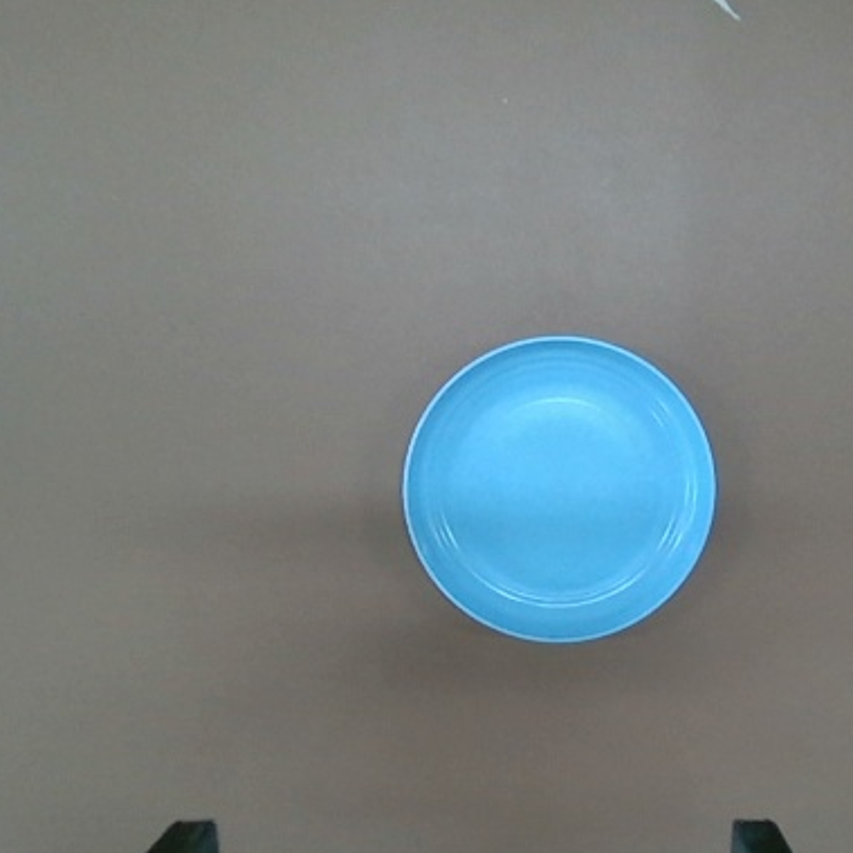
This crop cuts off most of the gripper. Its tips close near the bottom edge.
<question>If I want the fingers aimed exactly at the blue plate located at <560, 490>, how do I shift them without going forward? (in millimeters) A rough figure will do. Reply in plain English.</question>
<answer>Slide 28 mm to the right and 39 mm up.</answer>
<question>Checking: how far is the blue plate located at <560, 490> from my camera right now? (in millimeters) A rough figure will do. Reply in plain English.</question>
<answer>570 mm, roughly.</answer>
